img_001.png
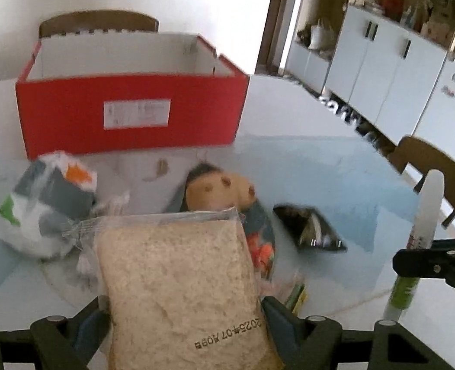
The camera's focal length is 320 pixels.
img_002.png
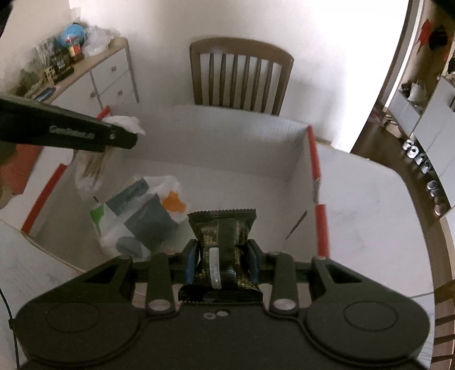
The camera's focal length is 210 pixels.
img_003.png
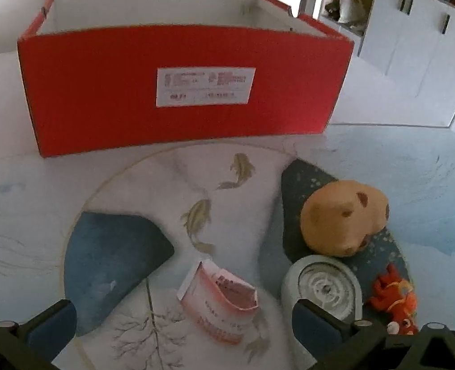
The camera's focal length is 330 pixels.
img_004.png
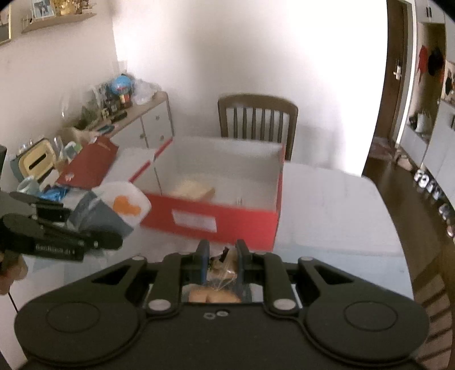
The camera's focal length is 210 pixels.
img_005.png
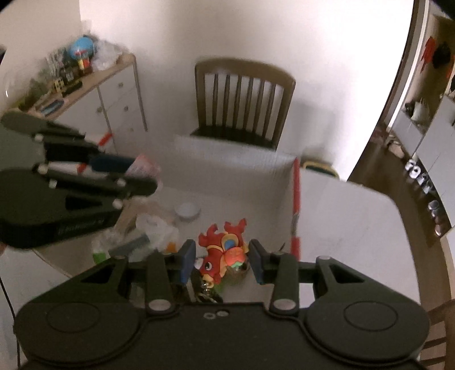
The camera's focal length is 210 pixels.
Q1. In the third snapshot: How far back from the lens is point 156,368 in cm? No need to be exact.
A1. 14 cm

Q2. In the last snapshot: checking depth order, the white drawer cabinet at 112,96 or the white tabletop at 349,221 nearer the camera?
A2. the white tabletop

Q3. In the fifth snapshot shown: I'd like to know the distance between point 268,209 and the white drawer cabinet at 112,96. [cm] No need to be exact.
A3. 77 cm

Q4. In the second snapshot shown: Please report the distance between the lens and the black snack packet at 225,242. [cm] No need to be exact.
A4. 12 cm

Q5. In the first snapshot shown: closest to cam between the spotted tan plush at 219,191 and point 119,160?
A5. the spotted tan plush at 219,191

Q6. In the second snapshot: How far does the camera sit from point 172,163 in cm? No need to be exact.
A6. 32 cm

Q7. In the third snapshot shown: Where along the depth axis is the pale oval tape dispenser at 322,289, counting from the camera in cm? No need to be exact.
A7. 17 cm

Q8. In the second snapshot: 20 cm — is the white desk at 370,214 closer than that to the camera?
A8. no

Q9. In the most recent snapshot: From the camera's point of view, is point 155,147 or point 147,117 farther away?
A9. point 147,117

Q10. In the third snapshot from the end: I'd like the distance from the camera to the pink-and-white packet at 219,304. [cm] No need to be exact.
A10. 14 cm

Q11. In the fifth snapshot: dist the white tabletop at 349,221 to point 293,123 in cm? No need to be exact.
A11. 76 cm

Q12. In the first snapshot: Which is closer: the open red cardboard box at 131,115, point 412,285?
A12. point 412,285

